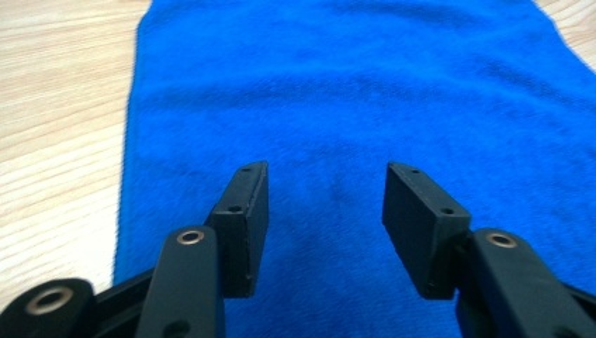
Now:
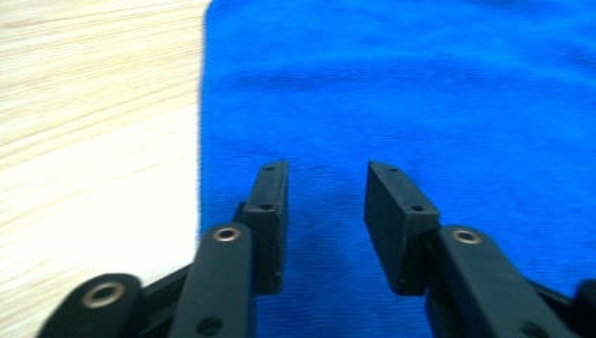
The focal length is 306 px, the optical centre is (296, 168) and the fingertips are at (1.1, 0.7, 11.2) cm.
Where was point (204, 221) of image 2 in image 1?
[121, 246]
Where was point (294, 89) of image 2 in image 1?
[224, 105]
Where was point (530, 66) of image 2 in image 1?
[452, 79]
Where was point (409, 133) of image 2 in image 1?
[334, 147]
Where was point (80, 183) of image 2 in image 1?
out of view
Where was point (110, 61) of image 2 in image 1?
[32, 78]
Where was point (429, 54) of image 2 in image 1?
[357, 67]
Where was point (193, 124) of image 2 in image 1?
[118, 144]
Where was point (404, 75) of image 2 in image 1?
[332, 89]
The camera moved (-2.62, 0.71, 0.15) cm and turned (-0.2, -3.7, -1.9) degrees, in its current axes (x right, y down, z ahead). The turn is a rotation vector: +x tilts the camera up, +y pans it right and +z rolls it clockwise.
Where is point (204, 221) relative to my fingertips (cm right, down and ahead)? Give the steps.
Match in image 1: (121, 246)
Lens distortion: small
Without the rotation = (121, 246) rotated by (0.2, 3.7, 1.9) degrees = (144, 237)
Parallax in x = 144 − 204 = -60 px
Pixels from centre = 144 − 296 = -152 px
Depth = (focal length × move right − pixels from centre × move ahead) ÷ parallax = (306 × (-2.62) − (-152) × 0.15) ÷ (-60) = (-801.72 − (-22.8)) ÷ (-60) = -778.92 ÷ (-60) = 13.0 cm
Right of the camera = (x − centre x) × depth ÷ focal length = (204 − 296) × 13.0 ÷ 306 = -3.9 cm
Down from the camera = (y − centre y) × depth ÷ focal length = (221 − 168) × 13.0 ÷ 306 = 2.3 cm
From the fingertips = (right, down, depth) − fingertips = (-3.9, 2.3, 13.0) − (1.1, 0.7, 11.2) = (-5.0, 1.6, 1.8) cm
Between the fingers? no
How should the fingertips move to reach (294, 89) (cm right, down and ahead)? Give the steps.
Match in image 1: (224, 105)
Lens distortion: small
Without the rotation = (224, 105) rotated by (0.2, 3.7, 1.9) degrees = (247, 103)
Parallax in x = 247 − 294 = -47 px
Pixels from centre = 247 − 296 = -49 px
Depth = (focal length × move right − pixels from centre × move ahead) ÷ parallax = (306 × (-2.62) − (-49) × 0.15) ÷ (-47) = (-801.72 − (-7.35)) ÷ (-47) = -794.37 ÷ (-47) = 16.9 cm
Right of the camera = (x − centre x) × depth ÷ focal length = (294 − 296) × 16.9 ÷ 306 = -0.1 cm
Down from the camera = (y − centre y) × depth ÷ focal length = (89 − 168) × 16.9 ÷ 306 = -4.4 cm
From the fingertips = (right, down, depth) − fingertips = (-0.1, -4.4, 16.9) − (1.1, 0.7, 11.2) = (-1.2, -5.1, 5.7) cm
Between the fingers? no
